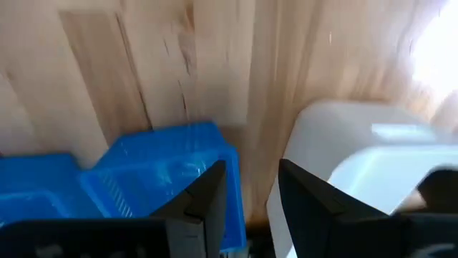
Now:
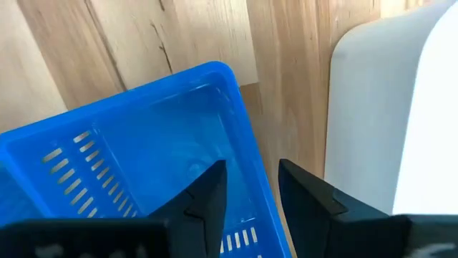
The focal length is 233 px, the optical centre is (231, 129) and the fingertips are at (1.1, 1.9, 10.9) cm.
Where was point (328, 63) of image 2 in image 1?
[293, 120]
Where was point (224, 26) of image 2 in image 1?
[230, 87]
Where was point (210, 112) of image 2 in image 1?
[209, 147]
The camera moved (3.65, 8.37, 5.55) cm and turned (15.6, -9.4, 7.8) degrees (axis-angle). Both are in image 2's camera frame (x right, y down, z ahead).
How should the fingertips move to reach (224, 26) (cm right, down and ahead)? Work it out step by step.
In image 1: (230, 87)
Lens distortion: small
Corrected for the turn = (230, 87) rotated by (-15.6, 9.4, -7.8) degrees = (267, 149)
Parallax in y = 149 - 26 = 123 px
Pixels from centre = 149 - 129 = 20 px
Depth = (focal length * move down - pixels from centre * move ahead) / parallax = (233 * 8.37 - 20 * 5.55) / 123 = (1950.21 - 111) / 123 = 1839.21 / 123 = 15.0 cm
Right of the camera = (x - centre x) * depth / focal length = (224 - 231) * 15.0 / 233 = -0.5 cm
Down from the camera = (y - centre y) * depth / focal length = (26 - 129) * 15.0 / 233 = -6.6 cm
Offset = (right, down, depth) - fingertips = (-0.5, -6.6, 15.0) - (1.1, 1.9, 10.9) = (-1.6, -8.5, 4.1) cm
Would the fingertips close on that exact spot? no
